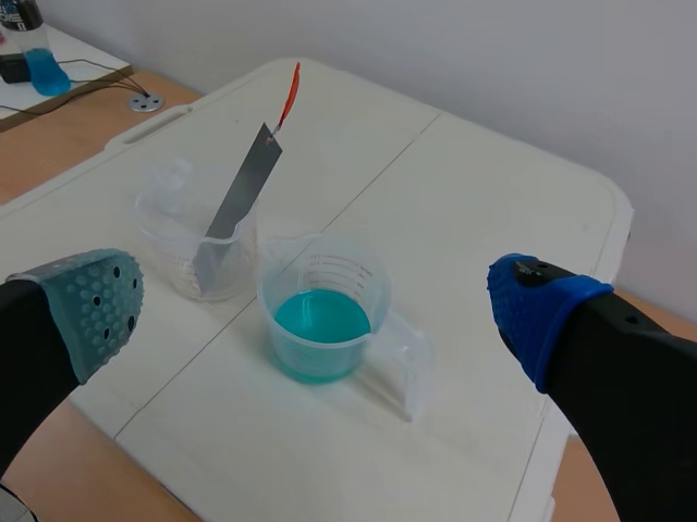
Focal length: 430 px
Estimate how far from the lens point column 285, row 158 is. From the viewpoint of this photo, point column 285, row 158 is 51.3 centimetres away.
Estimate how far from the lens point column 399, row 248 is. From the viewpoint of this photo, point column 399, row 248 is 44.0 centimetres away.
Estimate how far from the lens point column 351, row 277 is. From the viewpoint of this photo, point column 351, row 277 is 34.1 centimetres away.
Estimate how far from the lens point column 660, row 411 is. From the viewpoint of this photo, point column 660, row 411 is 6.4 centimetres away.
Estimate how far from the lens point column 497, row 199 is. From the viewpoint of this photo, point column 497, row 199 is 50.2 centimetres away.
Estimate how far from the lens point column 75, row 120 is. From the viewpoint of this photo, point column 75, row 120 is 85.8 centimetres away.
